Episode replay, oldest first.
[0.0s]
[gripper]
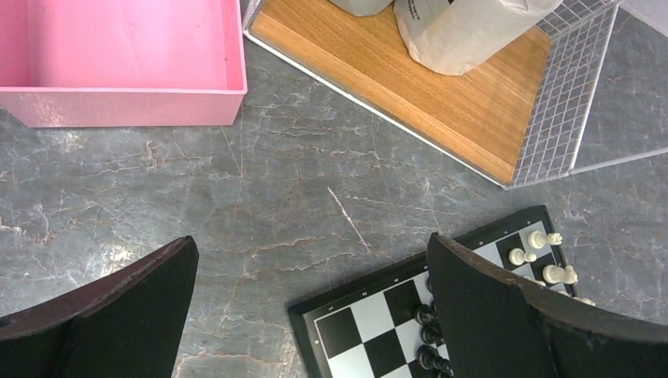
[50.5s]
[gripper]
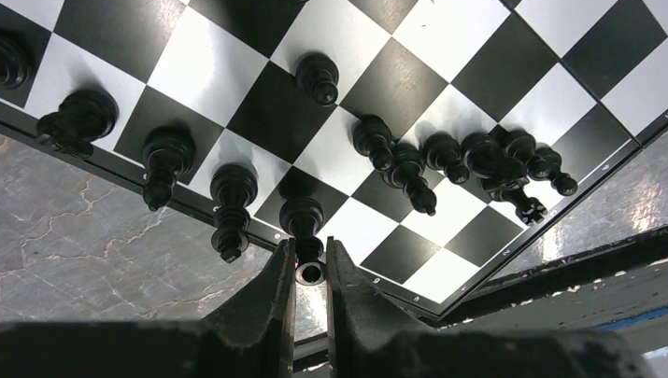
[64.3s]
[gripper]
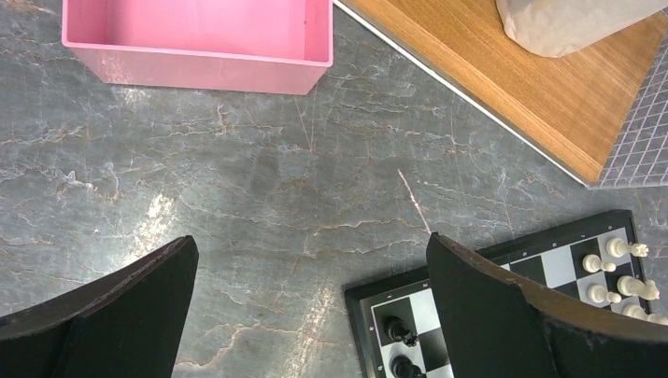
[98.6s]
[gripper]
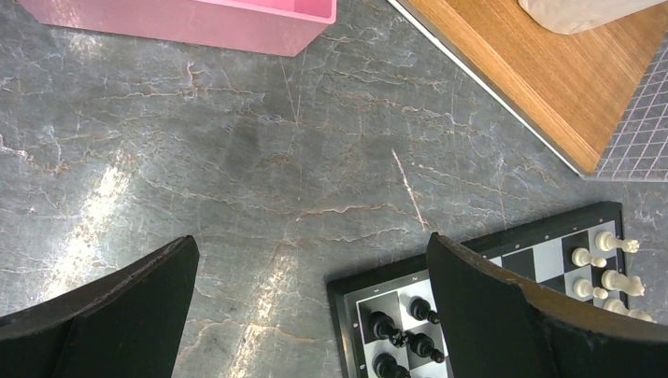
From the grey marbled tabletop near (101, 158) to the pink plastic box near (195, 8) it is 107 millimetres.
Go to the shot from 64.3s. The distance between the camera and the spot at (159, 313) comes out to 109 millimetres.
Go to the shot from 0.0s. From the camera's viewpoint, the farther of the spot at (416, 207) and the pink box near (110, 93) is the spot at (416, 207).
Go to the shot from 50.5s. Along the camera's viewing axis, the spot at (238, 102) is 151 millimetres out.
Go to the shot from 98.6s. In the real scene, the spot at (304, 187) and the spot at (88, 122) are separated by 137 millimetres, point to point.
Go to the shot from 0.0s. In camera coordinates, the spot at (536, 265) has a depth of 404 millimetres.
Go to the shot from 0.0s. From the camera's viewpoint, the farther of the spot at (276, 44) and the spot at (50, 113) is the spot at (276, 44).
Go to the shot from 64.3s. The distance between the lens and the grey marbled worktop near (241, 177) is 303 millimetres.
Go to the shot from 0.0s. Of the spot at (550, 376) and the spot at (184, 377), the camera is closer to the spot at (550, 376).
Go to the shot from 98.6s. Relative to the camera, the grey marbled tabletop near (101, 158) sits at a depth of 231 millimetres.
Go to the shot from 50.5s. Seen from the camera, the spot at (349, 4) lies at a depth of 138 millimetres.
